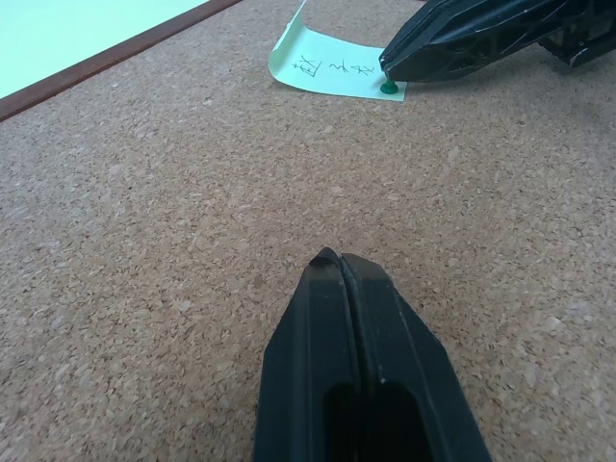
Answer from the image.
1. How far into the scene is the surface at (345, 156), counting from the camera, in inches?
5.6 inches.
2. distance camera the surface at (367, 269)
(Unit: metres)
0.089 metres.
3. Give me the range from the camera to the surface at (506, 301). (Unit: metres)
0.098 metres.
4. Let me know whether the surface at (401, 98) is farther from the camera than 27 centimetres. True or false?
False.
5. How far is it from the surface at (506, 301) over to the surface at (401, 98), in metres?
0.103 metres.
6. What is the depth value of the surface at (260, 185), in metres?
0.134 metres.
